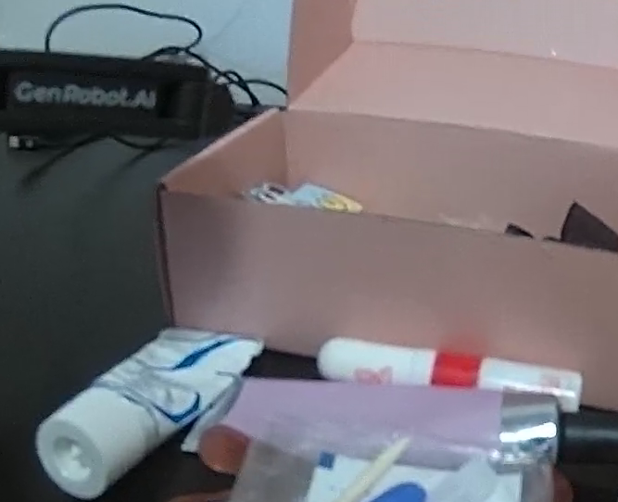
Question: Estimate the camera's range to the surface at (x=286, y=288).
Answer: 227 millimeters

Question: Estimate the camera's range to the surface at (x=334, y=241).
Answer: 214 millimeters

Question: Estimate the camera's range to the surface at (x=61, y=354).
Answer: 237 millimeters

